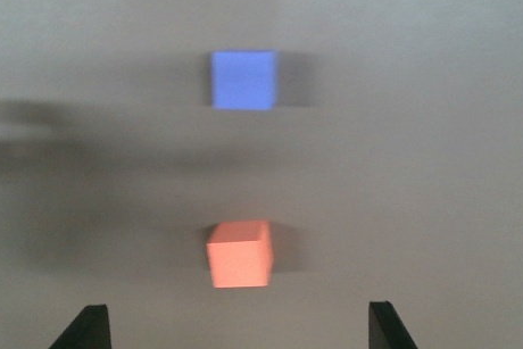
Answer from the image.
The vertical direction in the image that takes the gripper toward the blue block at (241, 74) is up.
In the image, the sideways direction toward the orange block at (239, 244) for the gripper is left.
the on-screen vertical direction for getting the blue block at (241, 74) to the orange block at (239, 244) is down
